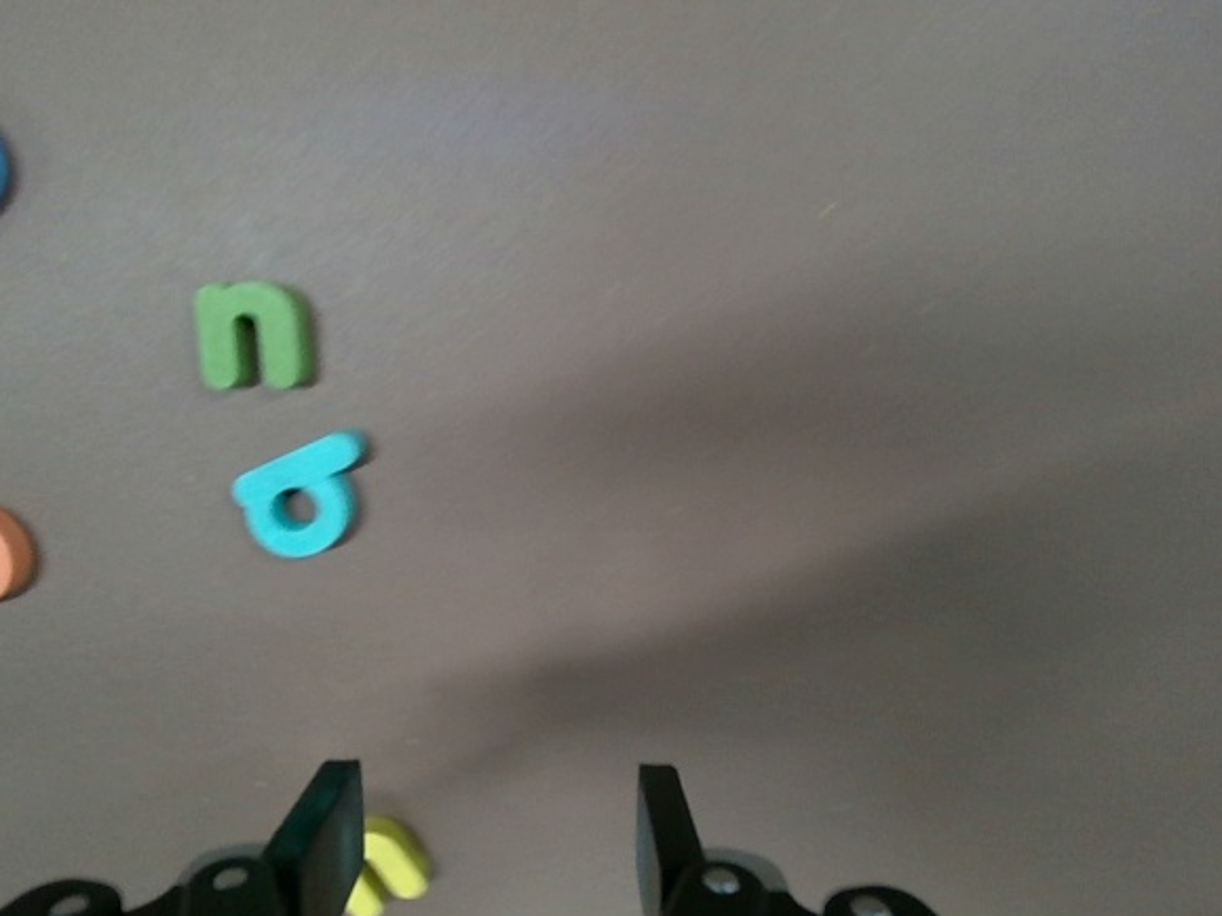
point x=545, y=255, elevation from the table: 0.000 m
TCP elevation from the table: 0.050 m
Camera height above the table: 0.197 m
